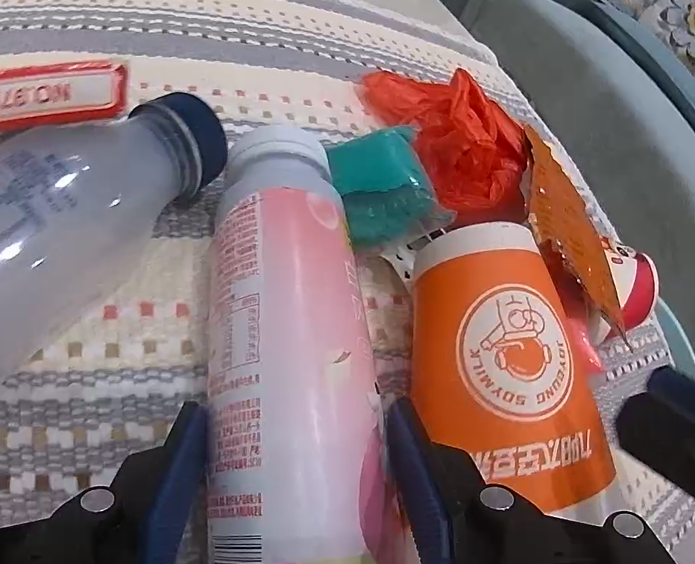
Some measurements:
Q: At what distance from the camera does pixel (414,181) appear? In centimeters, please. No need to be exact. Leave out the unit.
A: 18
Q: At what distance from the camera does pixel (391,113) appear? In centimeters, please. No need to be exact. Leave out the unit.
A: 27
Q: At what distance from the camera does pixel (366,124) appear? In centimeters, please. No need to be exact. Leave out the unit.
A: 26
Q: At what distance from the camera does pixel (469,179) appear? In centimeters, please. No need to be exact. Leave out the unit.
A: 21
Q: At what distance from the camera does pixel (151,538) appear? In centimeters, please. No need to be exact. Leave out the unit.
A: 7
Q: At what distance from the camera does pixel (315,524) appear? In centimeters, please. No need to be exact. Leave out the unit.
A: 9
